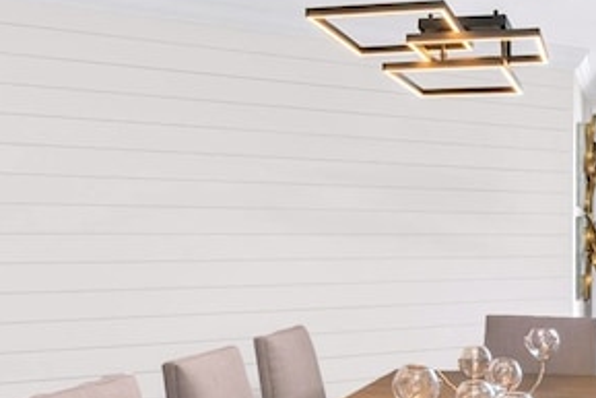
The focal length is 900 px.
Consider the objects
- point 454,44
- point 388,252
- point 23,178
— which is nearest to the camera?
point 454,44

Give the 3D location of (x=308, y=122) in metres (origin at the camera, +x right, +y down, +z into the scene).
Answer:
(0.06, -0.39, 4.68)

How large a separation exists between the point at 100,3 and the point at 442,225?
2081 mm

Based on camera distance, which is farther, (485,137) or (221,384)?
(485,137)

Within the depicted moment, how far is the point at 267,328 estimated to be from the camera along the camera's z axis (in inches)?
178

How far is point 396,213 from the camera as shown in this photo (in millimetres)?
4846

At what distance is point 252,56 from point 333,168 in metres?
0.69

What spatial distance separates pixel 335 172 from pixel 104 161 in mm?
1175

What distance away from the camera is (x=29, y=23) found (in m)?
4.13

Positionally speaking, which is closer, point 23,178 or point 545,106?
point 23,178

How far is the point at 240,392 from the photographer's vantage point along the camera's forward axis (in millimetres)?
2751

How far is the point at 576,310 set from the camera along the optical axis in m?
5.52

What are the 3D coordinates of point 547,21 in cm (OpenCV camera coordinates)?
(126, -90, 445)

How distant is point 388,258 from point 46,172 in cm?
177

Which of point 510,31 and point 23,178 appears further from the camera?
point 23,178

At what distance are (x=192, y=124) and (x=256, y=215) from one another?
539 millimetres

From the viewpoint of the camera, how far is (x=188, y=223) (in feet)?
14.4

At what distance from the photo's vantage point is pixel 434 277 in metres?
4.89

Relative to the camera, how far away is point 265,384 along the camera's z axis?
2.98 metres

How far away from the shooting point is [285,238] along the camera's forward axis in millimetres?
4597

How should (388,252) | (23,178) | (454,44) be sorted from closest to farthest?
1. (454,44)
2. (23,178)
3. (388,252)

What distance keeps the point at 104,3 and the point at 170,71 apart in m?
0.41

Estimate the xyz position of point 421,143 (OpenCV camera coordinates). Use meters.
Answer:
(0.69, -0.31, 4.93)
